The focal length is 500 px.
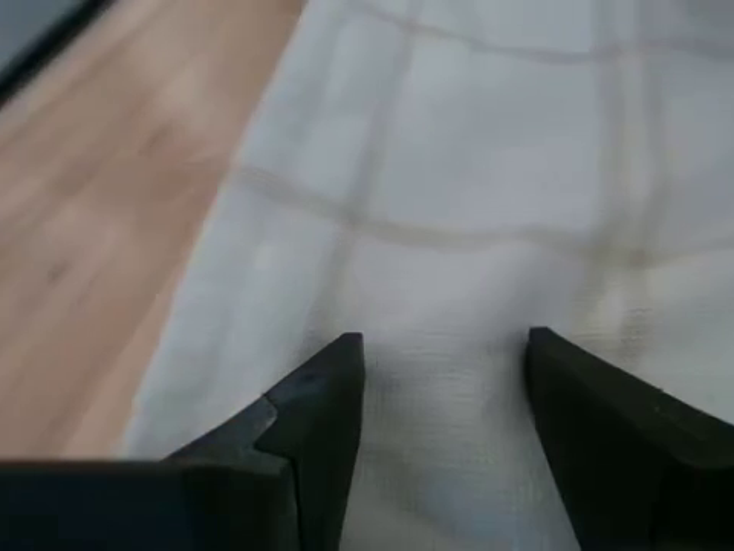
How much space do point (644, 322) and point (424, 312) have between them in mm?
49

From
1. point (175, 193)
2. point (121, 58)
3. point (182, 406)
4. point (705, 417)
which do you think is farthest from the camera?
point (121, 58)

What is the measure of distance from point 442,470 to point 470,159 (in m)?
0.079

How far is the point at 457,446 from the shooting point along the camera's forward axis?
100 millimetres

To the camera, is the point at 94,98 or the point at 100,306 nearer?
the point at 100,306

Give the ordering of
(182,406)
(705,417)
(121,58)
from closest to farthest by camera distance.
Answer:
(705,417)
(182,406)
(121,58)

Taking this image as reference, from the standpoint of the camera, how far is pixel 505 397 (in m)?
0.103

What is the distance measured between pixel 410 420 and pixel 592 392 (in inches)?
1.59

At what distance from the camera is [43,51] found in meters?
0.187

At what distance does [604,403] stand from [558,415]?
0.055ft

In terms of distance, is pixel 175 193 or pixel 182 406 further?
pixel 175 193

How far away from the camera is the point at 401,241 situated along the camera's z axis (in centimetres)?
12.3

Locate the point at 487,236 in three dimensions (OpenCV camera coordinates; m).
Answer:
(0.030, -0.010, 0.121)

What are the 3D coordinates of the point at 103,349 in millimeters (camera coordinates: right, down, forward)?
(-59, 17, 116)

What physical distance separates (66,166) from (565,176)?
0.469 ft

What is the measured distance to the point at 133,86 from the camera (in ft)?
0.558

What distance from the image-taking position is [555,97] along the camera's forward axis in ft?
0.459

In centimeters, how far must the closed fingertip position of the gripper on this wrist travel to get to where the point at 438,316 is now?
1.1

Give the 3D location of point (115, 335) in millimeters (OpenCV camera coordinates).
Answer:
(-58, 14, 118)

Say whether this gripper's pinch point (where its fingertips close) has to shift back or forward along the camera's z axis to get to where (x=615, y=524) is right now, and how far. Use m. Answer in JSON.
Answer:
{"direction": "back", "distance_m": 0.039}

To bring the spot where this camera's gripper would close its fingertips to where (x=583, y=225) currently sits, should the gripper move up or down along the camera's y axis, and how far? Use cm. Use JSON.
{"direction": "up", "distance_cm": 3.1}

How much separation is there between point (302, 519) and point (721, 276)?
106mm

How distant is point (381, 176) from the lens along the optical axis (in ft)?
0.435

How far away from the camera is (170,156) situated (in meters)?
0.149

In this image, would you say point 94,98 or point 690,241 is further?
point 94,98

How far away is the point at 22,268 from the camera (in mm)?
132

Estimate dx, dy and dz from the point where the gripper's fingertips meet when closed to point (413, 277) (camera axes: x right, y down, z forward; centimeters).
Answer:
(-0.7, -1.8, 0.9)
